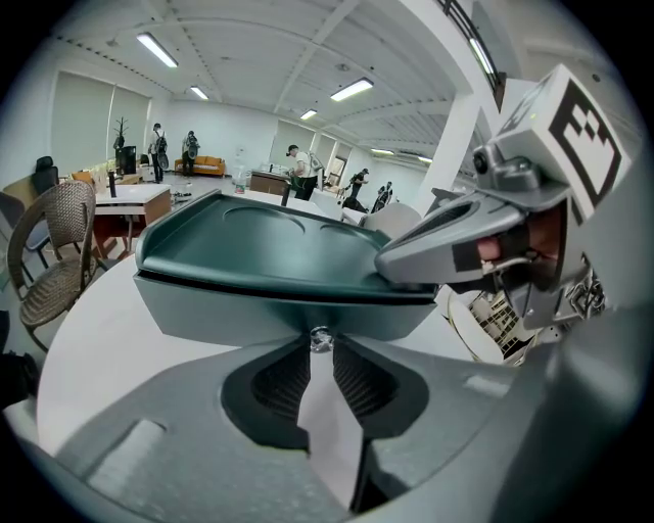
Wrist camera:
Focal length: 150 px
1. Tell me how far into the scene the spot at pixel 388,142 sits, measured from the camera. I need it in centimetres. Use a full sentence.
In camera coordinates, the spot at pixel 388,142 has a depth of 421.2 centimetres.
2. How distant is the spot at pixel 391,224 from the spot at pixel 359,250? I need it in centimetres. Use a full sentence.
As the crow flies, the spot at pixel 359,250 to the spot at pixel 391,224 is 98.7 centimetres.
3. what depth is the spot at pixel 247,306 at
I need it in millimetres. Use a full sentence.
The estimated depth of the spot at pixel 247,306 from the camera is 96 millimetres.
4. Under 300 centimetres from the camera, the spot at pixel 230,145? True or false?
false
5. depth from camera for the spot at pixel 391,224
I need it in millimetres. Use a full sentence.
The distance from the camera to the spot at pixel 391,224 is 1015 millimetres.
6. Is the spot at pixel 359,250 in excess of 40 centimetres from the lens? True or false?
false
